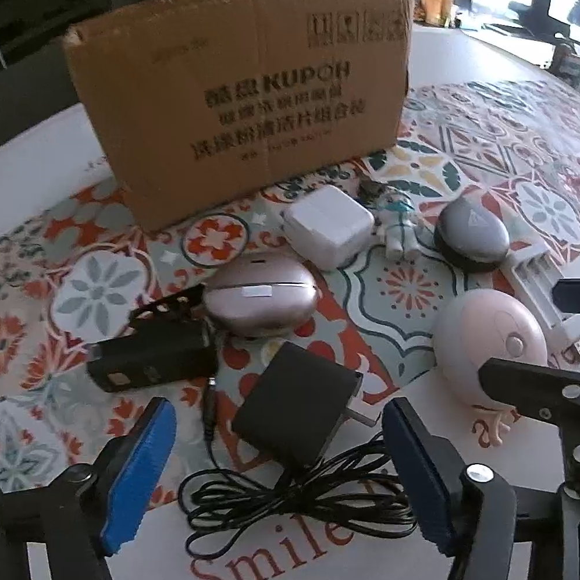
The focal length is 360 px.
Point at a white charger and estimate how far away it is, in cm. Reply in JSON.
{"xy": [326, 226], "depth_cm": 20.5}
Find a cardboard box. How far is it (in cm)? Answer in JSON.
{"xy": [213, 95], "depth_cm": 18.2}
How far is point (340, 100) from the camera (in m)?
0.22
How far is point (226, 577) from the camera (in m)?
0.14
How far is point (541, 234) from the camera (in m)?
0.23
